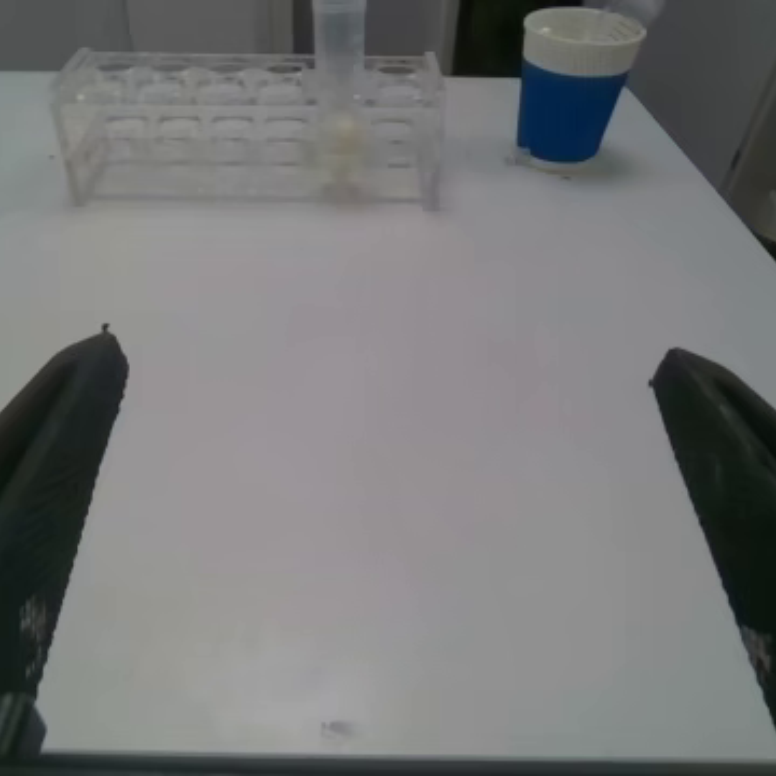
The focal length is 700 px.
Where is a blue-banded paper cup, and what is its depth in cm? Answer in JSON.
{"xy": [583, 42], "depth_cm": 43.3}
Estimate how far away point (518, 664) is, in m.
0.23
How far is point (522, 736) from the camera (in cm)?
21.3
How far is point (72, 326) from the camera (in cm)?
36.0
